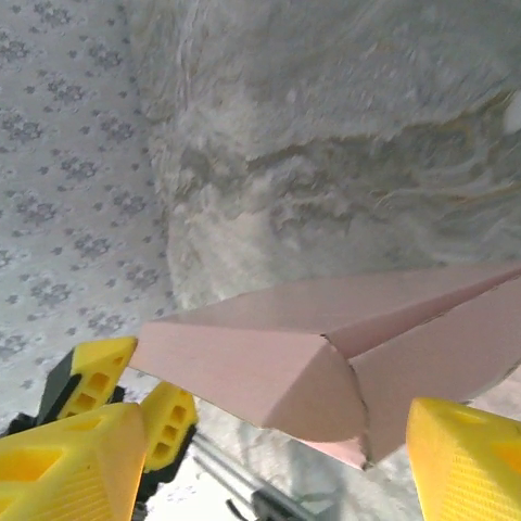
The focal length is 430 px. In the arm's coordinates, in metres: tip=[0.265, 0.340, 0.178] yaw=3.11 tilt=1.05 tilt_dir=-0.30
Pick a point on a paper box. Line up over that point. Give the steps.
Paper box: pixel (321, 360)
Going straight down, the gripper lands at: (369, 387)
Error right in the image ≈ -0.009 m
Error up in the image ≈ 0.007 m
Image right, in the arm's axes = (cos(yaw), sin(yaw)) = (cos(3.11), sin(3.11)) = (-1.000, 0.032)
Image up, in the arm's axes = (-sin(yaw), cos(yaw)) = (-0.032, -1.000)
Move = error right * image right + error up * image up = -0.009 * (-1.000, 0.032) + 0.007 * (-0.032, -1.000) = (0.009, -0.007) m
Goal = tip + move = (0.265, 0.340) + (0.009, -0.007) = (0.274, 0.333) m
Distance to move = sqrt(0.009^2 + (-0.007)^2) = 0.011 m
Lined up before the move (within 0.02 m)? 0.011 < 0.02, so yes
